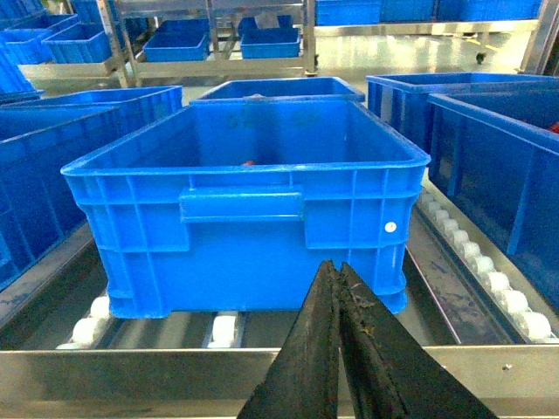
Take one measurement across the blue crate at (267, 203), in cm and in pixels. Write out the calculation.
Actual size ≈ 29.2 cm
Edges: (86, 214), (417, 195)
Apparent size = √((417 − 86)² + (214 − 195)²) = 332 px
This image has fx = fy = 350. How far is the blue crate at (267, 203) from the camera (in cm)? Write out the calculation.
Depth = focal length × actual size / apparent size = 350 × 29.2 / 332 = 30.8 cm
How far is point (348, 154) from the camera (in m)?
0.660
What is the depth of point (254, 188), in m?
0.287
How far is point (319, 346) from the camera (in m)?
0.066
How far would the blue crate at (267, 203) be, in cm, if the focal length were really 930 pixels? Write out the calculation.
Depth = focal length × actual size / apparent size = 930 × 29.2 / 332 = 81.8 cm
